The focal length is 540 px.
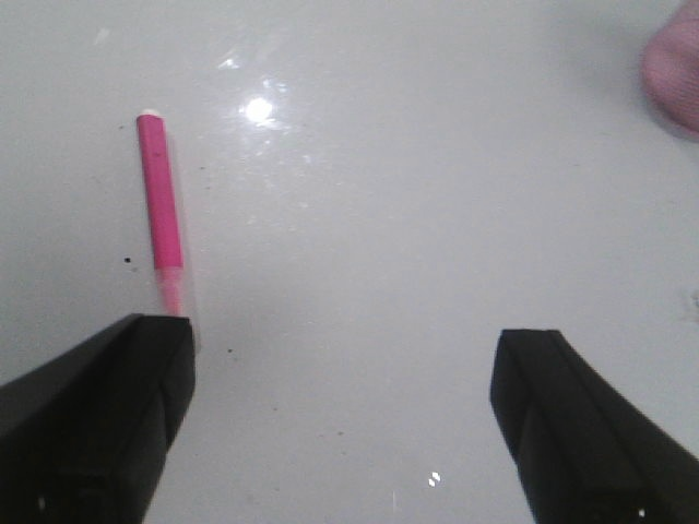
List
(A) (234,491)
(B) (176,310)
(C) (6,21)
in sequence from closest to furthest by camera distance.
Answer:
(A) (234,491) → (B) (176,310) → (C) (6,21)

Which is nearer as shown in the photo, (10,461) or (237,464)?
(10,461)

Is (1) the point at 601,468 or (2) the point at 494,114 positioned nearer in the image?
(1) the point at 601,468

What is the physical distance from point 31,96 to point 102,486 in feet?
1.070

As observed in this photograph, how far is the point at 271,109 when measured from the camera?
1.065ft

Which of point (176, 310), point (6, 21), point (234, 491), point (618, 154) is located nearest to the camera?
point (234, 491)

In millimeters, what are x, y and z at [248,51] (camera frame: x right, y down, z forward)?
(-63, -117, 335)

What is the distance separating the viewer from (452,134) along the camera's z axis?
0.320 metres

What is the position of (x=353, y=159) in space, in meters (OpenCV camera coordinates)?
(0.002, -0.047, 0.316)

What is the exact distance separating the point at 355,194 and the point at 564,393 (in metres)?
0.229

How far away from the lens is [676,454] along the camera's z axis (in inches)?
2.96

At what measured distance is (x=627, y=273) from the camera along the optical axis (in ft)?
0.974

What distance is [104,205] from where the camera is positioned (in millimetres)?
310

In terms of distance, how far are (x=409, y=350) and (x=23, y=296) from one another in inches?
8.34

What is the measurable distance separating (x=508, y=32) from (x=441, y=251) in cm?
14.8

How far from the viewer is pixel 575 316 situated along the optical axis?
0.291 meters

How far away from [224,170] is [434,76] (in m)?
0.139

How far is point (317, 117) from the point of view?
1.060 ft

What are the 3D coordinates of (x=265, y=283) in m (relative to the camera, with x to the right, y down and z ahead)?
(-0.046, 0.024, 0.297)

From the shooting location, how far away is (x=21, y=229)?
30.7 cm

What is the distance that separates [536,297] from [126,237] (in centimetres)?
23.0

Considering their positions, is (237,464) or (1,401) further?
(237,464)

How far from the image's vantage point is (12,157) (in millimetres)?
318
